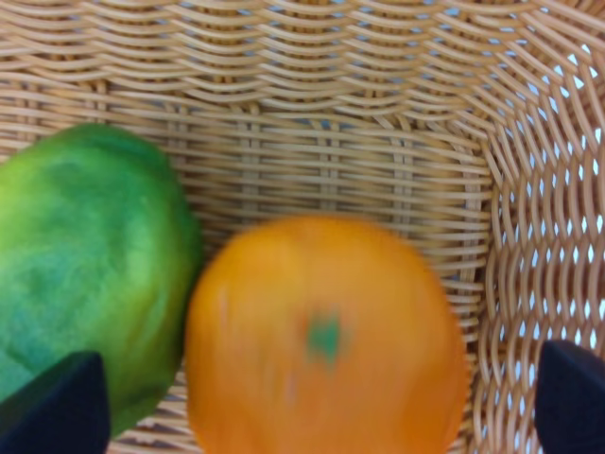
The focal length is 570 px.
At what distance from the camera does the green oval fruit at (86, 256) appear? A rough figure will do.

0.13 meters.

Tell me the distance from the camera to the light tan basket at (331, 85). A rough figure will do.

0.18 meters.

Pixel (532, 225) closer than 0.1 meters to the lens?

No.

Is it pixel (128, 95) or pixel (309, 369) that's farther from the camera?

Pixel (128, 95).

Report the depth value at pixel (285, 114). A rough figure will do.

0.19 meters.

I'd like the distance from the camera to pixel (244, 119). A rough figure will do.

0.19 meters.

